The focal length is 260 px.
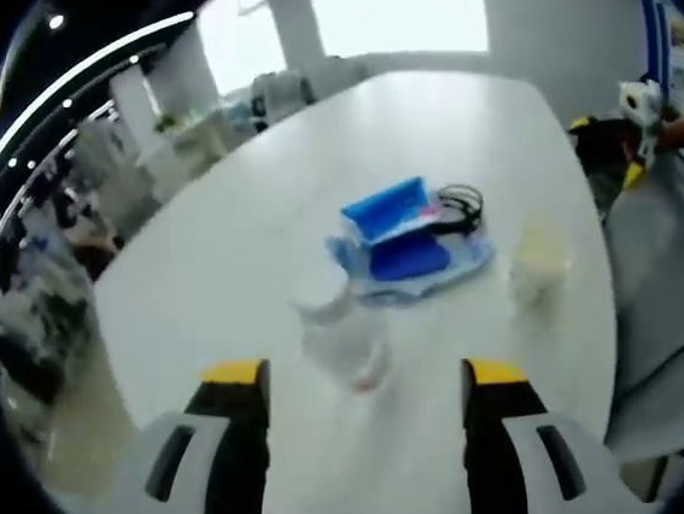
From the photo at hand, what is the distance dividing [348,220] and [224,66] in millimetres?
4341

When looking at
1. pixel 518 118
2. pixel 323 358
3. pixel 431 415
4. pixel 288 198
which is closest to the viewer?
pixel 323 358

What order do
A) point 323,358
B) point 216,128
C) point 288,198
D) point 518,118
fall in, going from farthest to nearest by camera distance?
point 216,128
point 518,118
point 288,198
point 323,358

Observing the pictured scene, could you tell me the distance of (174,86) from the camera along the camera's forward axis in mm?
3496

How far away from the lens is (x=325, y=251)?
40.1 centimetres

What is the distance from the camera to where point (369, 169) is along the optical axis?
0.55 m

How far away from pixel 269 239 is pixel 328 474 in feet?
1.25

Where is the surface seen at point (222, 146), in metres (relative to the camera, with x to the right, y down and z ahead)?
(-1.571, -1.415, 2.844)

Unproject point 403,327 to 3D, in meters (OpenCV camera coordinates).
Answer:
(0.071, 0.083, 0.285)

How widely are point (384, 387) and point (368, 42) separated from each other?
9.462 ft

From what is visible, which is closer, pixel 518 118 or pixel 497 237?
pixel 497 237

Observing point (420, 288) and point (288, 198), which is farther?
point (288, 198)

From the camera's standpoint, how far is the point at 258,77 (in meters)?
2.13

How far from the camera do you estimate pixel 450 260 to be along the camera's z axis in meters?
0.33

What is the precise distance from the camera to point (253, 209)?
1.785ft

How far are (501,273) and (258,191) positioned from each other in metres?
0.55

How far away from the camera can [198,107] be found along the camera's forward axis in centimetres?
375.0

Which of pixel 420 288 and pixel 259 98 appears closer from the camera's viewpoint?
pixel 420 288

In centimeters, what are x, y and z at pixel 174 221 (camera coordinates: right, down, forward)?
(-49.3, -10.2, 62.9)

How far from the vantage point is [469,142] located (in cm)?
55.6

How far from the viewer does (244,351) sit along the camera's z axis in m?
0.31

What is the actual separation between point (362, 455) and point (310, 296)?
19.2 cm

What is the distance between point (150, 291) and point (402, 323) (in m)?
0.52
